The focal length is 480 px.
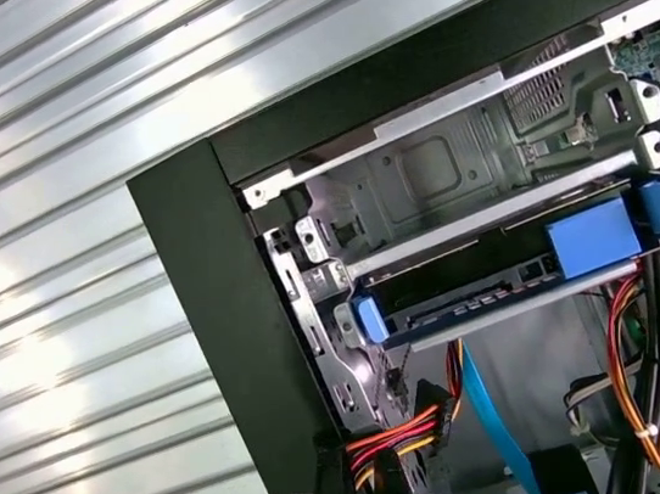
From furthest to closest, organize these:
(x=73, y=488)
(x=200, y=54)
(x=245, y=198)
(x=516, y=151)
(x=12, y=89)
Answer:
(x=73, y=488) → (x=12, y=89) → (x=200, y=54) → (x=516, y=151) → (x=245, y=198)

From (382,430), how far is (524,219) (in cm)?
9.2

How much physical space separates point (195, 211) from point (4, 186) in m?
0.293

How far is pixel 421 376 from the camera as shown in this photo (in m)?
0.340

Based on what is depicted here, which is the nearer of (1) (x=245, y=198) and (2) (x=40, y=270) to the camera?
(1) (x=245, y=198)

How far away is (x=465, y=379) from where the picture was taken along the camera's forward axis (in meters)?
0.220

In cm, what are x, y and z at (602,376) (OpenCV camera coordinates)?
(15.0, 7.1, 26.1)

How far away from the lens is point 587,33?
15.0 cm

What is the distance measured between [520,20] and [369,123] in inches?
2.15

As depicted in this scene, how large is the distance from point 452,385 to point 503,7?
0.489 feet

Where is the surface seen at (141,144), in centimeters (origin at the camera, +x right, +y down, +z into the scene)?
(-13.8, -7.5, 35.4)

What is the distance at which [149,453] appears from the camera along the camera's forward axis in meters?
0.375

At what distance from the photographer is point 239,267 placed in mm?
169

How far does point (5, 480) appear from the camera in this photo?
39.6 centimetres

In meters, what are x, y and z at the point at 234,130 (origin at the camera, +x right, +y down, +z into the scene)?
(-0.032, -0.039, 0.163)

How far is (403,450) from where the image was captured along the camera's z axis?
6.82 inches

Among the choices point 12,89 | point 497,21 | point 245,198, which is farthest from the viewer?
point 12,89

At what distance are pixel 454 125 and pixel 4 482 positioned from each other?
46.2 centimetres

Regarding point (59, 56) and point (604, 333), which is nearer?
point (604, 333)

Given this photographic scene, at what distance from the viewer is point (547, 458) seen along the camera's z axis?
135 mm

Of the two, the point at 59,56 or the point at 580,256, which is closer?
the point at 580,256

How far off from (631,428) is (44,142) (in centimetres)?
42.3

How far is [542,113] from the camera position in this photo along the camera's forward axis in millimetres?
244
